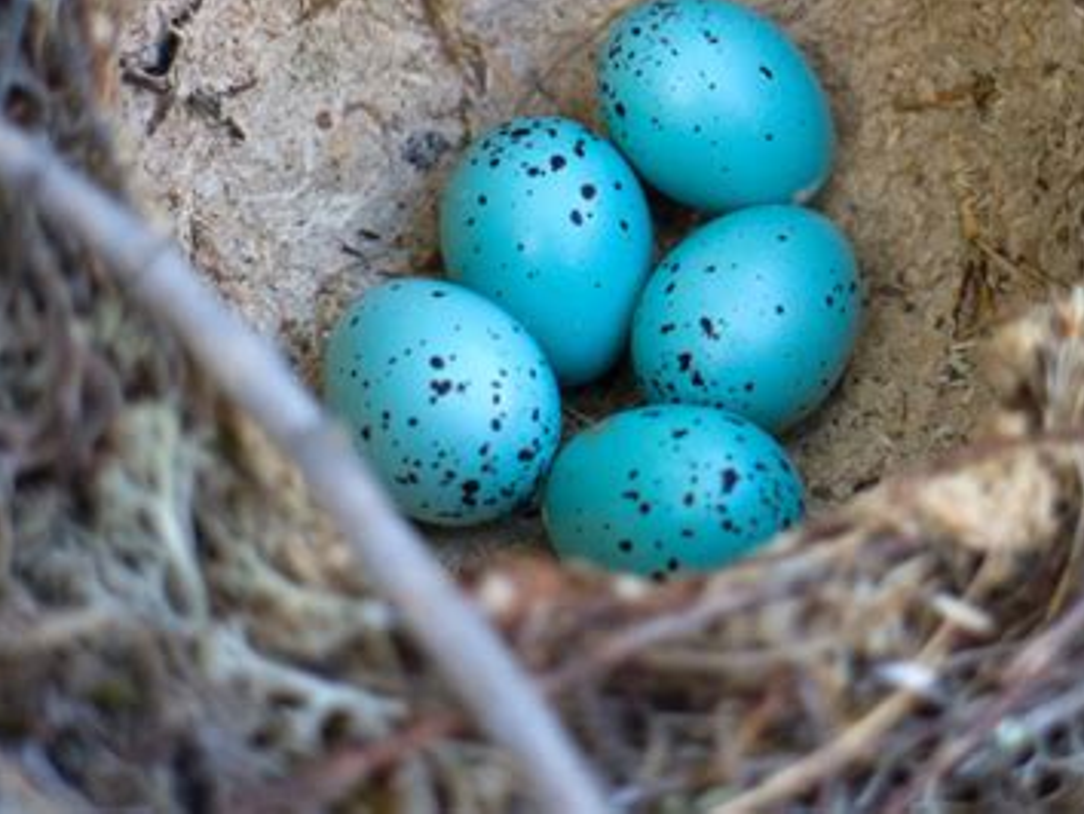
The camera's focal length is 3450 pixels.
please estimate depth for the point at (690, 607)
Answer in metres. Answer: 0.26 meters
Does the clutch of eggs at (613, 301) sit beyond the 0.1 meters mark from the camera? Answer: yes
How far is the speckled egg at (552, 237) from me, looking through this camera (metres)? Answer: 0.32 meters
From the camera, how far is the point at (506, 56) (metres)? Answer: 0.35 meters
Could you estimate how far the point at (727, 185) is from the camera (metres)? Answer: 0.33 meters
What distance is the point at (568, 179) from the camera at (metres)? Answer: 0.32 meters
